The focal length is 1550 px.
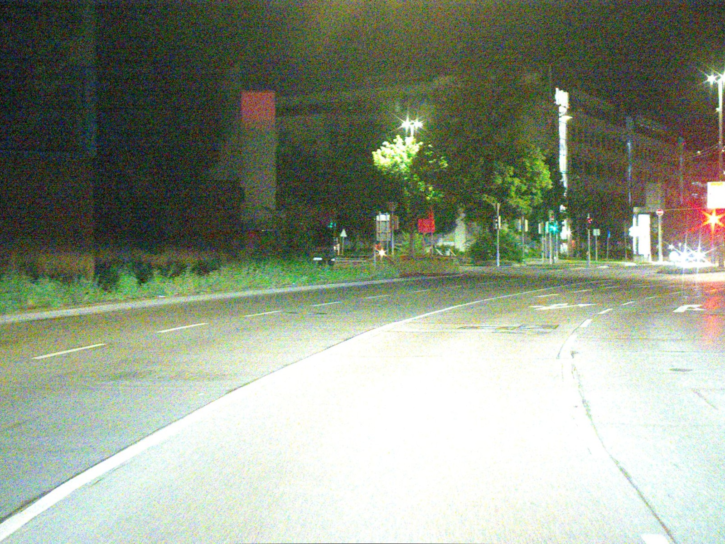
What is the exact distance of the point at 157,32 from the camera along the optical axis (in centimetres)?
5679

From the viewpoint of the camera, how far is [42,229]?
48.2m

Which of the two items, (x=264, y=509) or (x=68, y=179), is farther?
(x=68, y=179)

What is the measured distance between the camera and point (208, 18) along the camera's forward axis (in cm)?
6118

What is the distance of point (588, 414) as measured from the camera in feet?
47.3

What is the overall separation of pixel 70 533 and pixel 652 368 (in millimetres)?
12957

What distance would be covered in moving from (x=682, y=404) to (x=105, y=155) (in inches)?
1428

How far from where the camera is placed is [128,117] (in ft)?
184

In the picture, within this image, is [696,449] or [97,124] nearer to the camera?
[696,449]

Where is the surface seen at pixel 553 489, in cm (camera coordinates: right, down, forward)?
(122, 138, 988)

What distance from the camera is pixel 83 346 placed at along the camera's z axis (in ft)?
73.1

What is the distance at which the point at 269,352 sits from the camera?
2182 cm

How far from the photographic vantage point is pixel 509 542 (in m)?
8.19

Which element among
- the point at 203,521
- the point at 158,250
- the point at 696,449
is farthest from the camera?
the point at 158,250

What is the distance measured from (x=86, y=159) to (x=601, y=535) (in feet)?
139

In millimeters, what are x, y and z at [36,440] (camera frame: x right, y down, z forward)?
(-2482, 1273, 11787)

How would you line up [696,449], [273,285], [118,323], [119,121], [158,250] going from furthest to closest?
1. [158,250]
2. [119,121]
3. [273,285]
4. [118,323]
5. [696,449]

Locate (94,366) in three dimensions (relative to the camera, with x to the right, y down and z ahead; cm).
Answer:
(-325, 114, 1879)

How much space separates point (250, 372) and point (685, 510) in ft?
32.8

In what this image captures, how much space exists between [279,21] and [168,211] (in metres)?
8.49

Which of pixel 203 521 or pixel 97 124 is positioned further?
pixel 97 124

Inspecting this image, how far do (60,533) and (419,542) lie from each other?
1896 mm

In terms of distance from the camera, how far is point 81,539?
8.04 m
